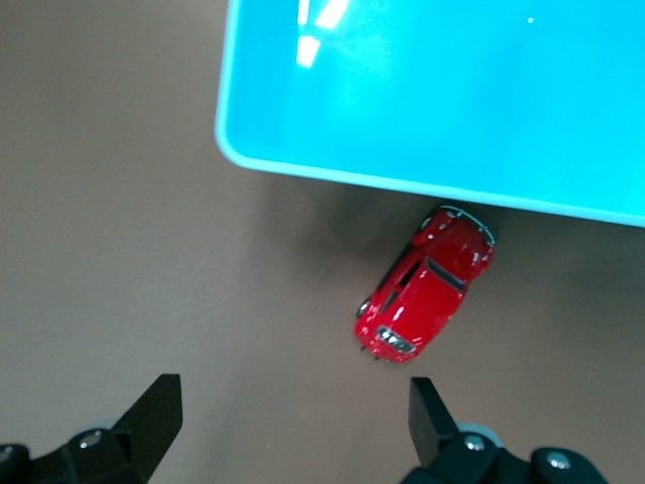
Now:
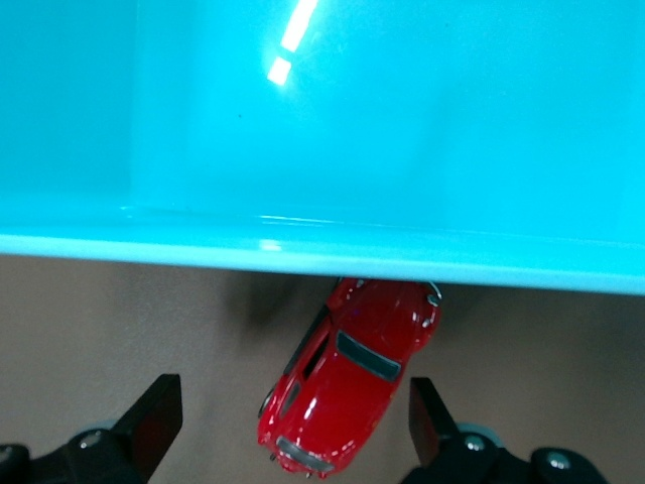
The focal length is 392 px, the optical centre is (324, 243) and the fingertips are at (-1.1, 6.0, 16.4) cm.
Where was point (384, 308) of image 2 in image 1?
[457, 244]
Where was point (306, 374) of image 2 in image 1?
[403, 284]
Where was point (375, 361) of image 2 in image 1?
[450, 278]
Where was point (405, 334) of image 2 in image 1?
[471, 263]
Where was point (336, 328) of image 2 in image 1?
[424, 255]
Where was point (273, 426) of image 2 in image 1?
[374, 319]
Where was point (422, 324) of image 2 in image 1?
[482, 258]
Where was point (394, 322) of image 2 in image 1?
[464, 254]
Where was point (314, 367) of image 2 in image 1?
[410, 279]
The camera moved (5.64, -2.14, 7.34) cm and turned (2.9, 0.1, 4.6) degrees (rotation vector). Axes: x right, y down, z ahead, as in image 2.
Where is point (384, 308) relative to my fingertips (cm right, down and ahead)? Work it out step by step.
Same point in image 1: (457, 244)
Lens distortion: small
Without the rotation = (457, 244) rotated by (-2.9, -0.1, -4.6) degrees = (457, 253)
Shift in x = 457 - 384 = 73 px
Pixels from centre = 457 - 324 = 133 px
Depth = (focal length * move right - pixels from centre * move ahead) / shift = (392 * 5.64 - 133 * 7.34) / 73 = (2210.88 - 976.22) / 73 = 1234.66 / 73 = 16.9 cm
Right of the camera = (x - centre x) * depth / focal length = (384 - 324) * 16.9 / 392 = 2.6 cm
Down from the camera = (y - centre y) * depth / focal length = (308 - 243) * 16.9 / 392 = 2.8 cm
Offset = (right, down, depth) - fingertips = (2.6, 2.8, 16.9) - (-1.1, 6.0, 16.4) = (3.7, -3.2, 0.5) cm
If I closed now, would that point be between the fingertips? no
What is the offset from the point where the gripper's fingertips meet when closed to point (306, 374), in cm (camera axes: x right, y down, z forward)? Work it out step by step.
Same point in image 1: (403, 284)
Lens distortion: small
Without the rotation = (403, 284) rotated by (-2.9, -0.1, -4.6) degrees = (407, 298)
Shift in x = 407 - 306 = 101 px
Pixels from centre = 407 - 324 = 83 px
Depth = (focal length * move right - pixels from centre * move ahead) / shift = (392 * 5.64 - 83 * 7.34) / 101 = (2210.88 - 609.22) / 101 = 1601.66 / 101 = 15.9 cm
Right of the camera = (x - centre x) * depth / focal length = (306 - 324) * 15.9 / 392 = -0.7 cm
Down from the camera = (y - centre y) * depth / focal length = (374 - 243) * 15.9 / 392 = 5.3 cm
Offset = (right, down, depth) - fingertips = (-0.7, 5.3, 15.9) - (-1.1, 6.0, 16.4) = (0.4, -0.7, -0.5) cm
If I closed now, would that point be between the fingertips? yes
